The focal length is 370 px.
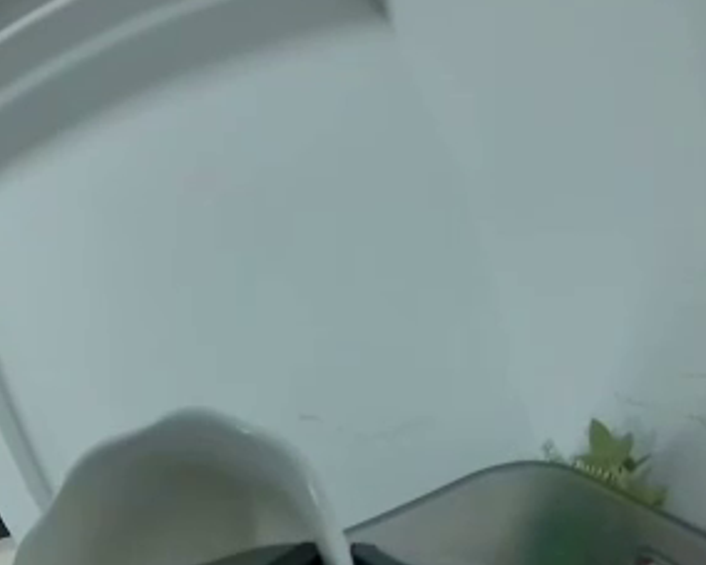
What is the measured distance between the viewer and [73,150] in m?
0.52

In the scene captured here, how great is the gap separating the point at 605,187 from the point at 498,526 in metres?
0.33

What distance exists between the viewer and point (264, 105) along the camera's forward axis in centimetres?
58.3

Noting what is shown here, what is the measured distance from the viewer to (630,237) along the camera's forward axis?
32.9cm

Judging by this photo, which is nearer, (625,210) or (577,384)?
(625,210)

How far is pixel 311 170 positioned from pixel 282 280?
0.18 metres

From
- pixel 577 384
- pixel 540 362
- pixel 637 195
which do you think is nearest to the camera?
pixel 637 195

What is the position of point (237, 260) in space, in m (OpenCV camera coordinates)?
(-0.175, -0.037, 0.561)

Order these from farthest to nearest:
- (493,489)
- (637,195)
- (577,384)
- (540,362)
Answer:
(540,362)
(577,384)
(637,195)
(493,489)

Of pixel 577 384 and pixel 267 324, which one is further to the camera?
pixel 267 324

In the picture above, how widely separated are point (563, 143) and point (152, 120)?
57.6 cm

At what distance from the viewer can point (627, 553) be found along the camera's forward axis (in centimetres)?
12.4

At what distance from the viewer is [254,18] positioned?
589 millimetres

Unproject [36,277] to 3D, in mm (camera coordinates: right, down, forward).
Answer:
(-508, -28, 499)

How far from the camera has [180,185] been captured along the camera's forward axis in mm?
553

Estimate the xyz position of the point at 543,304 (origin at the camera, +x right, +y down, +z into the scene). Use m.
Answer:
(0.269, 0.025, 0.503)

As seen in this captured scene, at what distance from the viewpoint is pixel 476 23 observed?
42.7 cm

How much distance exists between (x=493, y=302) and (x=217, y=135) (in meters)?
0.53

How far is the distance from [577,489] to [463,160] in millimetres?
522

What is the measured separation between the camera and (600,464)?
31.3 cm

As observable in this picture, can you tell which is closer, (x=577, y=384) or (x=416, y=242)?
(x=577, y=384)

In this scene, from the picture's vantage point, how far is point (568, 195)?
39.8 centimetres

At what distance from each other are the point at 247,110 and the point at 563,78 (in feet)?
1.46
